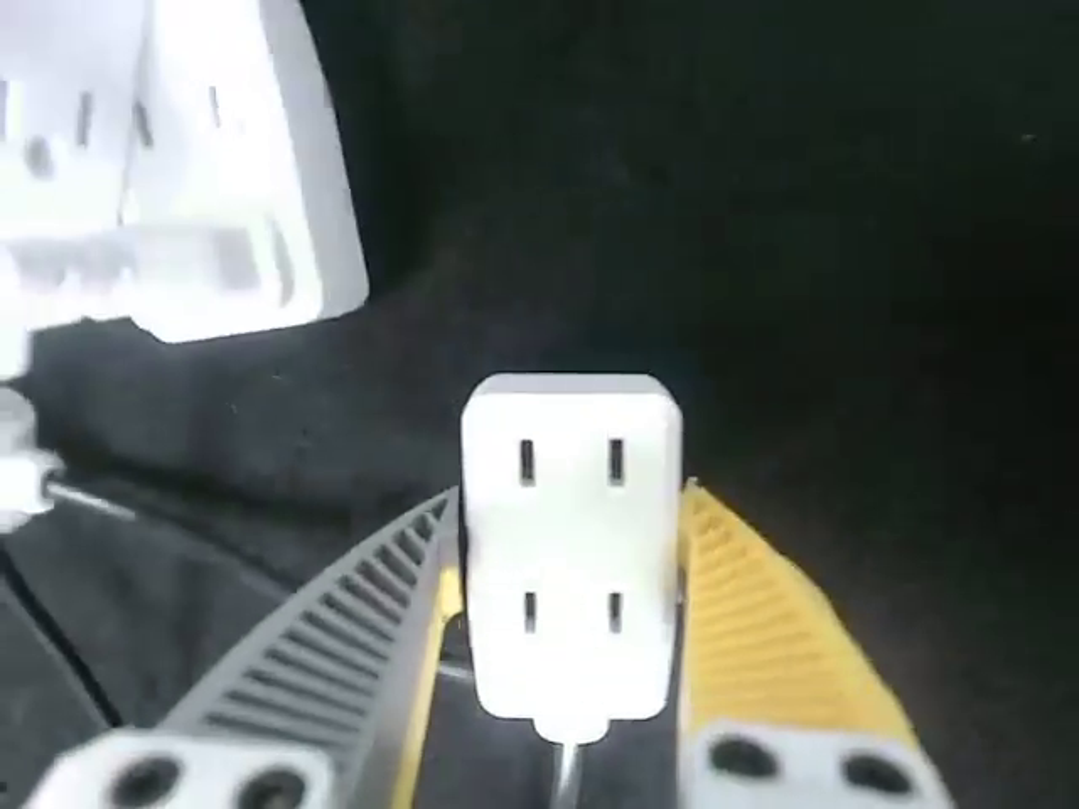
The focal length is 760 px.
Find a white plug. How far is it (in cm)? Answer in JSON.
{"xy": [570, 459], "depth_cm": 10.4}
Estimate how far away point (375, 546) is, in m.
0.108
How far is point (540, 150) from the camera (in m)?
0.117
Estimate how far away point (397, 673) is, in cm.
8.9
